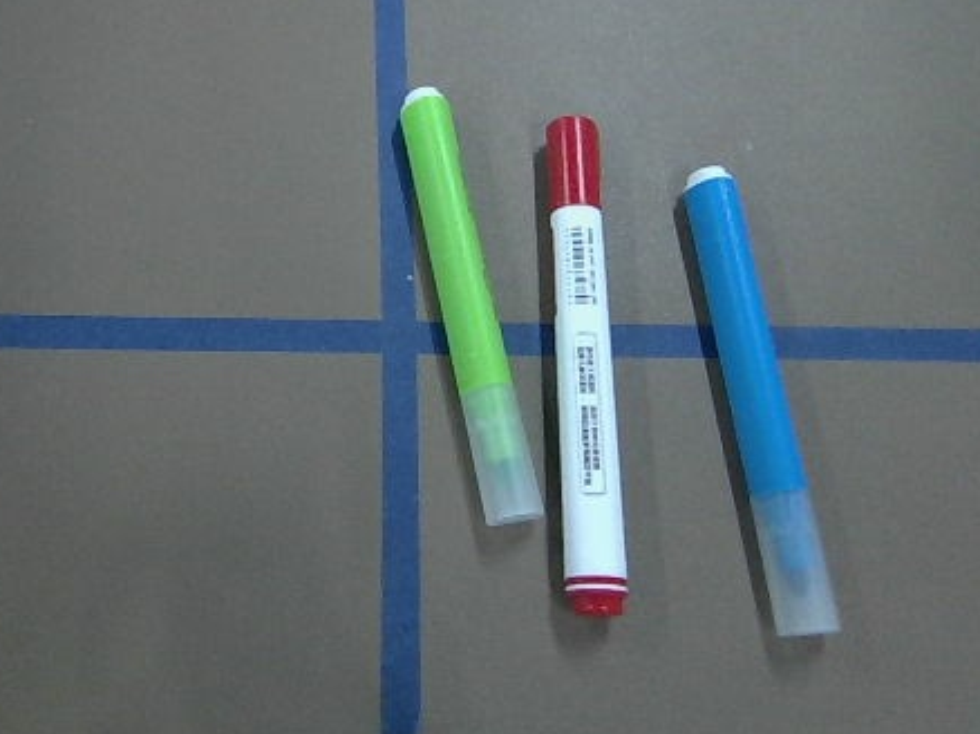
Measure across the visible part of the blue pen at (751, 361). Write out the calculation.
Actual size ≈ 13.4 cm
Edge pixels: (710, 166), (809, 634)
Size in pixels = sqrt((809 - 710)^2 + (634 - 166)^2) = 478 px
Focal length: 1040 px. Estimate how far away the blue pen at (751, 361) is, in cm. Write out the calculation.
Depth = focal length * actual size / size in pixels = 1040 * 13.4 / 478 = 29.2 cm
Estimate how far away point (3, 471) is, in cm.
28.2
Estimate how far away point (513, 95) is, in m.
0.341
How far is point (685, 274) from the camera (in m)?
0.317
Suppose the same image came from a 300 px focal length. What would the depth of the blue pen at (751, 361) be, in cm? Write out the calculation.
Depth = focal length * actual size / size in pixels = 300 * 13.4 / 478 = 8.4 cm
